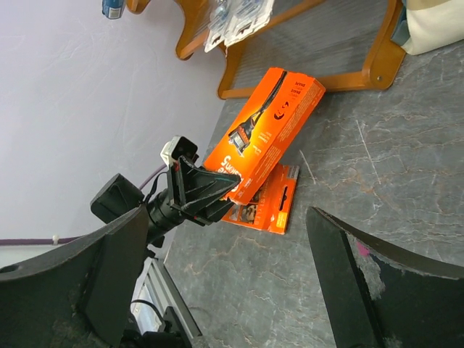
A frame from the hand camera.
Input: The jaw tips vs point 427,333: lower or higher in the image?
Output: Higher
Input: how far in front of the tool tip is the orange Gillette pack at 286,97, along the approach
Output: 22.1cm
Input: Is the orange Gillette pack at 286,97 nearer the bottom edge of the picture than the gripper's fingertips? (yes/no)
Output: No
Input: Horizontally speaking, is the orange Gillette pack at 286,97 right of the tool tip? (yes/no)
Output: Yes
